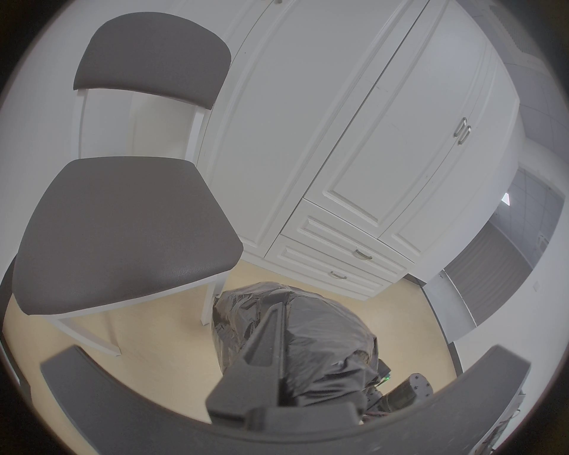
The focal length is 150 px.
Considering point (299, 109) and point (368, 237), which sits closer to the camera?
point (299, 109)

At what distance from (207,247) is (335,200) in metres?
0.46

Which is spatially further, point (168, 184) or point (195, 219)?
point (168, 184)

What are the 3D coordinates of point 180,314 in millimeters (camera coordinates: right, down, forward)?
(-372, 309, 439)

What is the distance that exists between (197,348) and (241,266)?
41.8cm

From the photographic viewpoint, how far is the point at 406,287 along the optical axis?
149.1 centimetres

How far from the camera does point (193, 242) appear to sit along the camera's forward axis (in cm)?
20.8

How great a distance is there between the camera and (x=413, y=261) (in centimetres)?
69.8

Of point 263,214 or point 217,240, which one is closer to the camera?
point 217,240

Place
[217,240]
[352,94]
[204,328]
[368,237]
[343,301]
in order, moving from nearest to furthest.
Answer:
[217,240]
[352,94]
[204,328]
[368,237]
[343,301]

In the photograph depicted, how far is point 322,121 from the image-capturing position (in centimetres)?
39.3

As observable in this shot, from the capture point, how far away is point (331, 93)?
0.34 meters

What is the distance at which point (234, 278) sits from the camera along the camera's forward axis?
2.204 ft

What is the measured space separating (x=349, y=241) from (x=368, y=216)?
136mm

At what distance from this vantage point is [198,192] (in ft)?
0.99

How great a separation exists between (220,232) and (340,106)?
470 mm

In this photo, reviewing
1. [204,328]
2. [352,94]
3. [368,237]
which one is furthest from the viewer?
[368,237]

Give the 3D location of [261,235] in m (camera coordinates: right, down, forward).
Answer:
(-0.098, 0.032, 0.658)

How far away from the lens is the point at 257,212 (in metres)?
0.59

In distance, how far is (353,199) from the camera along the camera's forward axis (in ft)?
1.75

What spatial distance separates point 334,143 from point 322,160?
0.221ft

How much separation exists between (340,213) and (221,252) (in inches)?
18.67

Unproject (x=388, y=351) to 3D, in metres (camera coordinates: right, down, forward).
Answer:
(0.664, 0.788, 0.694)
